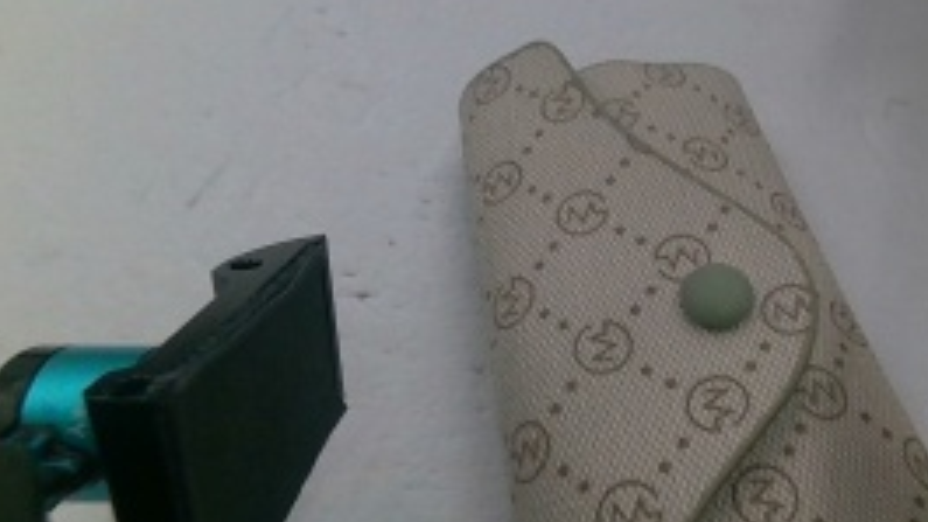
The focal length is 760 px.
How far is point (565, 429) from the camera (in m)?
0.10
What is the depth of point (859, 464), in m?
0.10
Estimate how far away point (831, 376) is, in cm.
10.6
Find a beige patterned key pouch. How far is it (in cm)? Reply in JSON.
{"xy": [726, 485], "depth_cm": 9.8}
